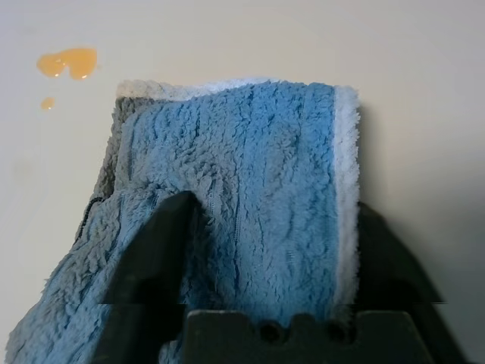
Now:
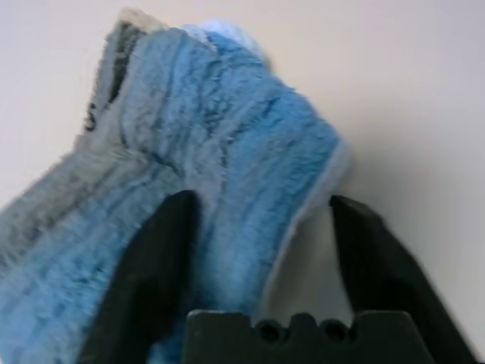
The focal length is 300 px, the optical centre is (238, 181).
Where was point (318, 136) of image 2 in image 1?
moved
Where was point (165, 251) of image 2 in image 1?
on the gripper
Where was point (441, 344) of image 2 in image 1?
on the gripper
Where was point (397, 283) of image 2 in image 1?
on the gripper
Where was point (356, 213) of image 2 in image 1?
on the gripper
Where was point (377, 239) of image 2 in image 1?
on the gripper
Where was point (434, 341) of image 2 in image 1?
on the gripper
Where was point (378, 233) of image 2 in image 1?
on the gripper
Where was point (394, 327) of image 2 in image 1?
on the gripper
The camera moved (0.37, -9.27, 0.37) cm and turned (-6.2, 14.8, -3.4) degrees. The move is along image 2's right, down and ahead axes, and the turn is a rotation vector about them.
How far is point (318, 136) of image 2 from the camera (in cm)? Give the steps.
Match in image 1: it moved, so can't triangulate
Depth by eye ≈ 11.2 cm
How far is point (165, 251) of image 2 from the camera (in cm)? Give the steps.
Match in image 1: it moves with the camera, so can't triangulate
Depth by eye ≈ 8.7 cm
